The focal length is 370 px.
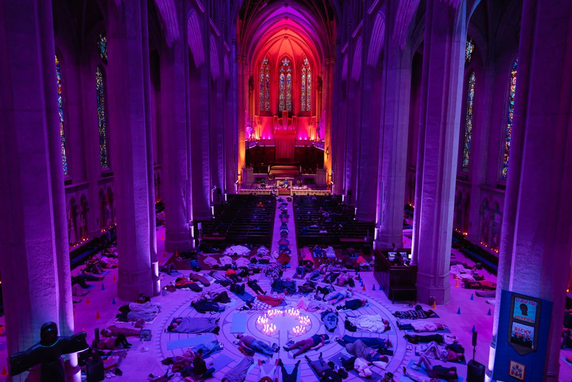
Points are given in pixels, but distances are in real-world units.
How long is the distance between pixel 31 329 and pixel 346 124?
2552 cm

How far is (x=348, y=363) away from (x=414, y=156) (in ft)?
74.3

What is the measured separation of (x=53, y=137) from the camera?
8.06 m

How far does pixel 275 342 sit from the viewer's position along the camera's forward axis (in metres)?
10.6

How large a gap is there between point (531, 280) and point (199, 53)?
850 inches

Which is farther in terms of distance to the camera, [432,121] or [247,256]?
[247,256]

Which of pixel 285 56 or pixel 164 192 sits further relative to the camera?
pixel 285 56

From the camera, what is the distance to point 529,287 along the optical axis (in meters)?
8.07

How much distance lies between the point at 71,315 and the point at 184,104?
11.9m

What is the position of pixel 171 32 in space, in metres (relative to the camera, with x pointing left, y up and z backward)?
(5.39, 7.46, -17.41)

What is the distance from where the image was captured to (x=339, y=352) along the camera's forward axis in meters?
10.1

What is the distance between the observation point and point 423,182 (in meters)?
13.1

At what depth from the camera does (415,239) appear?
13.8 metres

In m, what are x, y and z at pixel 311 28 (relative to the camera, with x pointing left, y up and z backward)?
(-3.17, 20.28, -46.00)

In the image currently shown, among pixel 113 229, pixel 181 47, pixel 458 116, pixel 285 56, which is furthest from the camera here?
pixel 285 56

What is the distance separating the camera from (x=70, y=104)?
18.6 meters

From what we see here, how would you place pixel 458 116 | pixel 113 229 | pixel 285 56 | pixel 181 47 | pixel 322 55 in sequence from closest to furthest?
pixel 458 116, pixel 181 47, pixel 113 229, pixel 322 55, pixel 285 56

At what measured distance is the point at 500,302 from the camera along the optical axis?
7793mm

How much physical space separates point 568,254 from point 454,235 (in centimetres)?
1463

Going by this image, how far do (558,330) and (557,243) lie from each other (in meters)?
1.83

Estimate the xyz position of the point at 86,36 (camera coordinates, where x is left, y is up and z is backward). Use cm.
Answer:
(1031, 796, -1903)

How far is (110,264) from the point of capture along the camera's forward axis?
1680 cm

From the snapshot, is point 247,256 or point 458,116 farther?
point 247,256
